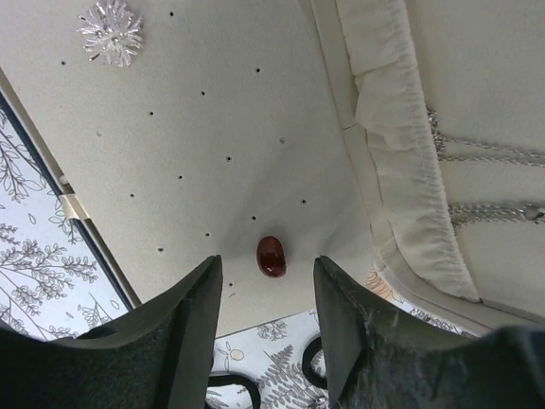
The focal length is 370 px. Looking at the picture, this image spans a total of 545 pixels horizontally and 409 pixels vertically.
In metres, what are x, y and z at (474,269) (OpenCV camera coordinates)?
(0.071, 0.023, 0.130)

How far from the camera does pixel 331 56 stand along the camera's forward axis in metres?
0.129

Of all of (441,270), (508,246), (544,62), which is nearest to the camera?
(544,62)

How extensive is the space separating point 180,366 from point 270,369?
0.510 ft

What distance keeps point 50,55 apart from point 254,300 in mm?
120

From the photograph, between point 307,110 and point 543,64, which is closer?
point 543,64

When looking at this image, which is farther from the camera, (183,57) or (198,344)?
(183,57)

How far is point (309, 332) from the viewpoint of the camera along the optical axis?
21.1 centimetres

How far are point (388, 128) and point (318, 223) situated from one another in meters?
0.045

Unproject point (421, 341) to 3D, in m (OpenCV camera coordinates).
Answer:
(0.027, 0.025, 0.066)

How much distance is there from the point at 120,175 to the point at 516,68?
0.423 feet

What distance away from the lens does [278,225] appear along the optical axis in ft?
0.488

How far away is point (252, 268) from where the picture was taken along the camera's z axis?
156mm

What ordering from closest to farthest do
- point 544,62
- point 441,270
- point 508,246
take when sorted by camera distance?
point 544,62
point 508,246
point 441,270

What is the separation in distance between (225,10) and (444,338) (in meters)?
0.113

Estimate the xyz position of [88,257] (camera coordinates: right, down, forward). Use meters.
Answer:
(-0.096, 0.028, 0.190)

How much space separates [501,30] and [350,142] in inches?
2.35

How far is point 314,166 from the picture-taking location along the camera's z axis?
14.0cm

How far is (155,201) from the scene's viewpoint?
0.474 ft

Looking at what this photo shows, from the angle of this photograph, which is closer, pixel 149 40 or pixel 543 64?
pixel 543 64

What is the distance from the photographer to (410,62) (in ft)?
0.363

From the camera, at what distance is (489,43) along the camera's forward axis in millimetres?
92

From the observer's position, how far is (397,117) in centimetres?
12.4
